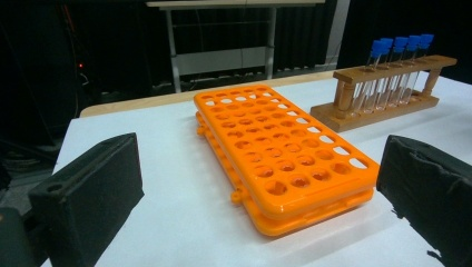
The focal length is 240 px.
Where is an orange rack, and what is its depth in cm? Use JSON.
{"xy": [302, 176], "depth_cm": 21.3}
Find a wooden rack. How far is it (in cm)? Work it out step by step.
Location: (332, 112)
Endpoints: (310, 109), (438, 74)
Span in the image = sqrt((438 - 310)**2 + (109 - 74)**2) = 133 px
Physical span ~ 23.6 cm
Depth = focal length * physical span / span in the image = 240 * 23.6 / 133 = 42.6 cm
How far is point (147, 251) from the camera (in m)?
0.203
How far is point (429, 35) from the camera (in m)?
0.373
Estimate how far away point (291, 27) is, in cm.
240.3
